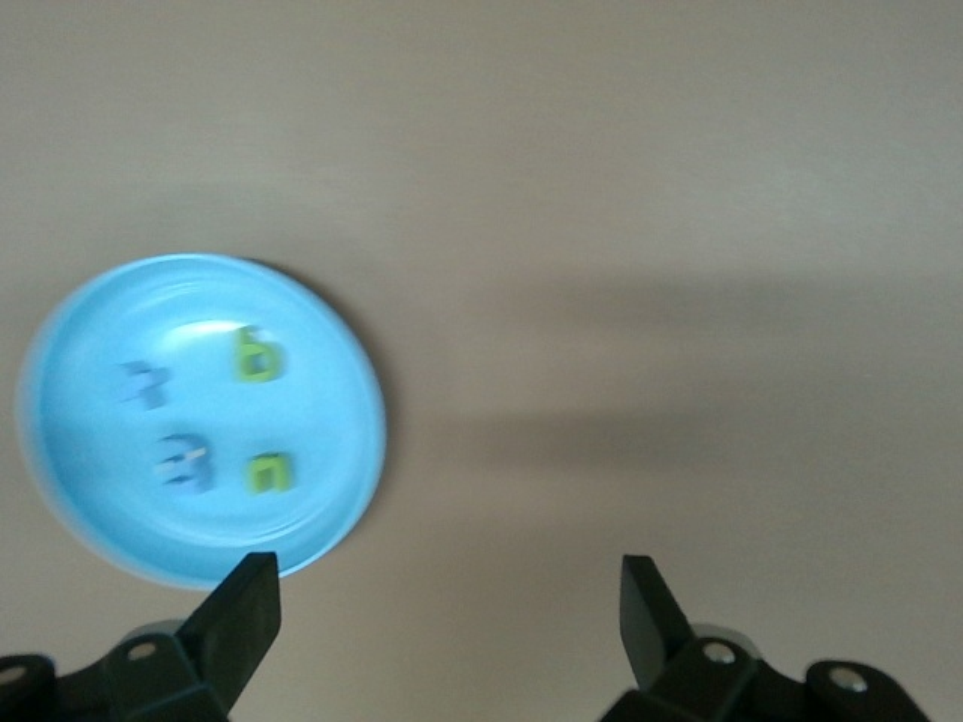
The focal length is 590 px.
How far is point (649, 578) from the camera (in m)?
0.134
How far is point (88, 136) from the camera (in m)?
0.321
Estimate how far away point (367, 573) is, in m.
0.381
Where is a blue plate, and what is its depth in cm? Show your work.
Location: (202, 406)
Opposite edges: (202, 254), (202, 585)
Span in the image = 585 − 254 = 331 px
Physical span ≈ 19.9 cm
Distance from the camera = focal length × physical span / span in the image = 590 × 19.9 / 331 = 35.5 cm
